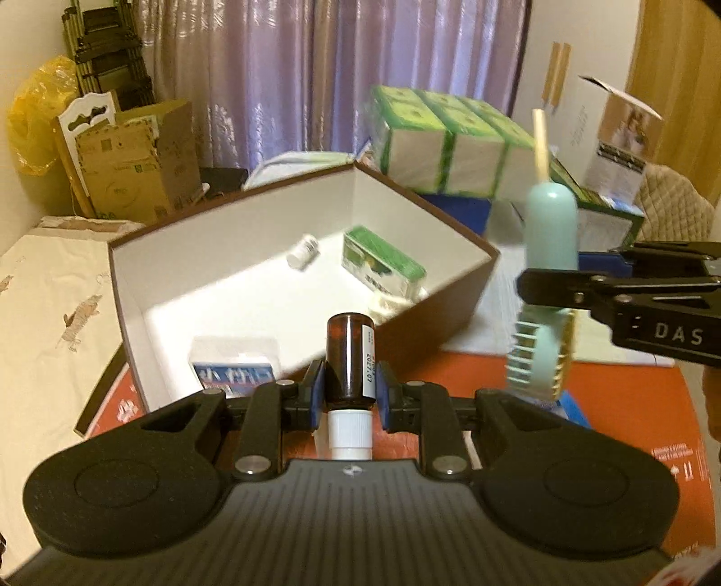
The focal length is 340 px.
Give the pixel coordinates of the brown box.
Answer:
(455, 316)

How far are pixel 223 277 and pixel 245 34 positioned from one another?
140.4 centimetres

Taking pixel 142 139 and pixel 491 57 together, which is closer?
pixel 142 139

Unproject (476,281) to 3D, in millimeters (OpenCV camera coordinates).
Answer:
(122, -4, 314)

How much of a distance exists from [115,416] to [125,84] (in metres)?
1.790

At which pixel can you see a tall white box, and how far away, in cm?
(617, 144), 38.0 cm

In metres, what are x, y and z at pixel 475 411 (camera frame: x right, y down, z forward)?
(0.037, 0.037, 0.090)

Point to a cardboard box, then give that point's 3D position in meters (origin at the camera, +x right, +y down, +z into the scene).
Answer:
(134, 158), at (-0.721, -0.425, 0.884)

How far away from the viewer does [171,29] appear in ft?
3.738

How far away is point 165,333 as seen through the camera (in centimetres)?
35.6

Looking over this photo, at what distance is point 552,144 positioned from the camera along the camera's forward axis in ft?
2.782

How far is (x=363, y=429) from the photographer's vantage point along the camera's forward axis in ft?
0.427

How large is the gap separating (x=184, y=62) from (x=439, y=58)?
123.3 centimetres

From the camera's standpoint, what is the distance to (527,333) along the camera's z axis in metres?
0.174

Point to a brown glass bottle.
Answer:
[349, 361]

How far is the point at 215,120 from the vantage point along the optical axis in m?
1.492

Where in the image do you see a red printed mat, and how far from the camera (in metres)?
(631,397), 0.315 metres

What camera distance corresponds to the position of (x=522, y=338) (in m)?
0.177

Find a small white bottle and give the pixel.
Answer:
(303, 253)

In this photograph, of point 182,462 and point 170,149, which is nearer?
point 182,462

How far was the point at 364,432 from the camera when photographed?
0.427 ft

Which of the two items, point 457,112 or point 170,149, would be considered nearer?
point 457,112

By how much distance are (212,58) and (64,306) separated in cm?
128.8
